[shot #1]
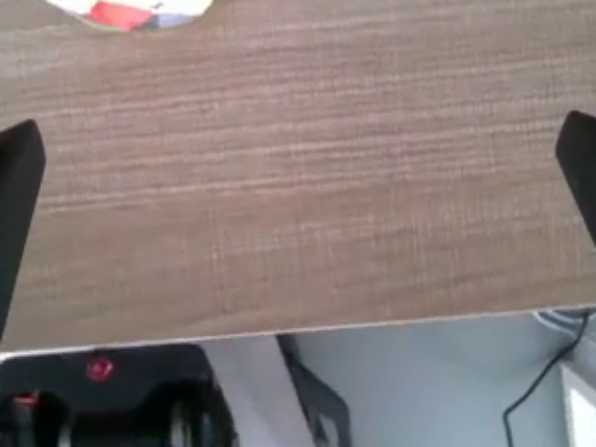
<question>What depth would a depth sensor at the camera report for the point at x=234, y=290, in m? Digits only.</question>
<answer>0.285</answer>
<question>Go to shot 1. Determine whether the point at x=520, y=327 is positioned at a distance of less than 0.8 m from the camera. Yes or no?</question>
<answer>No.</answer>
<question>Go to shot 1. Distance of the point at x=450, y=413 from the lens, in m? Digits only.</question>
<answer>1.064</answer>
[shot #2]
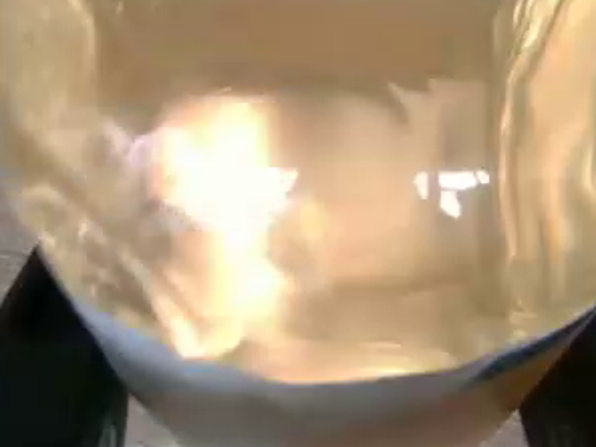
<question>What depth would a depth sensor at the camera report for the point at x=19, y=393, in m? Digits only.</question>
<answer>0.072</answer>
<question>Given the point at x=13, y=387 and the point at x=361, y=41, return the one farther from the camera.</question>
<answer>point at x=361, y=41</answer>
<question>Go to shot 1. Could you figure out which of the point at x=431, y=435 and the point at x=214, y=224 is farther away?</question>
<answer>point at x=431, y=435</answer>
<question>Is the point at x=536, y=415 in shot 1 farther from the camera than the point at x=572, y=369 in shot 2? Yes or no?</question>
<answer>Yes.</answer>
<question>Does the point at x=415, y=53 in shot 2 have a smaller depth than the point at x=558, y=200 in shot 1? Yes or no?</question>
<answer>Yes.</answer>
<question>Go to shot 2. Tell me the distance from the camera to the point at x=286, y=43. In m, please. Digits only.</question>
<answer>0.198</answer>
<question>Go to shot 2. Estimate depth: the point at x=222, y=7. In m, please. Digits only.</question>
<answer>0.200</answer>
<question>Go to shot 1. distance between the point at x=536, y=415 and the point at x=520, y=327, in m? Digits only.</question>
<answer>0.137</answer>
